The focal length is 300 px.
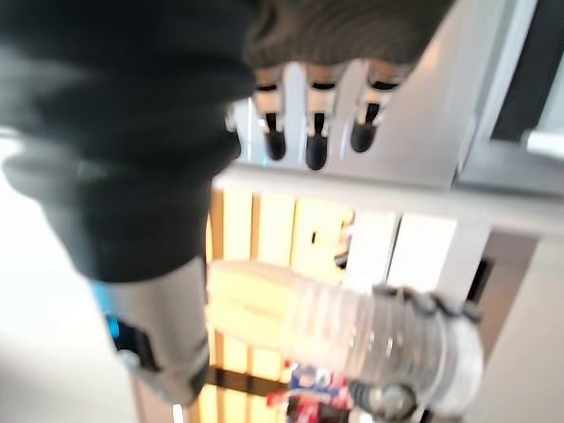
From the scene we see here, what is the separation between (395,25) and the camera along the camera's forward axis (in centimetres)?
8.1

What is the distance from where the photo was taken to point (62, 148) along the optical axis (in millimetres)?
51

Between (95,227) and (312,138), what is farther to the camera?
(312,138)

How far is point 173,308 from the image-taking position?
0.252 ft

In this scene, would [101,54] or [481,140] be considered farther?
[481,140]

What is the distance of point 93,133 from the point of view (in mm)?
49

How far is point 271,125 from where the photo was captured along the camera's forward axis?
0.19 meters

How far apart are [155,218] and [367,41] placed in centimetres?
7.2

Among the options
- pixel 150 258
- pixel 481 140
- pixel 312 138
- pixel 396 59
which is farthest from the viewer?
pixel 481 140

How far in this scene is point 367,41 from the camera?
84 mm

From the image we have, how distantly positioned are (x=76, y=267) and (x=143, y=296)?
1.7 centimetres

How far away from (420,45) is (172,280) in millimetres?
95

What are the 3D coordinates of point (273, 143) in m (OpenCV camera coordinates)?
(-0.006, -0.045, 0.202)

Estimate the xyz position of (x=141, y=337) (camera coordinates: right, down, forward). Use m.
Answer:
(-0.038, 0.034, 0.079)

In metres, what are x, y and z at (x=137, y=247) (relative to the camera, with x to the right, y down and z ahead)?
(-0.031, 0.008, 0.063)

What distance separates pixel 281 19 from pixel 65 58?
1.70 inches

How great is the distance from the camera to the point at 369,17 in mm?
76

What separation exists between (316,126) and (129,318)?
14.9 cm

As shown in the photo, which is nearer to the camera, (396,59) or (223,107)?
(223,107)

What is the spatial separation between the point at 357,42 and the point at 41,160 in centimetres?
7.9

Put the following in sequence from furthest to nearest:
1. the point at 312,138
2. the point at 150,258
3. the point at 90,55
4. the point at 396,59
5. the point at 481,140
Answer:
the point at 481,140 > the point at 312,138 > the point at 396,59 > the point at 150,258 > the point at 90,55

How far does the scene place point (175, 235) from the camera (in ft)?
0.22

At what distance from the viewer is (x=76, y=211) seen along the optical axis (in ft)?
0.19
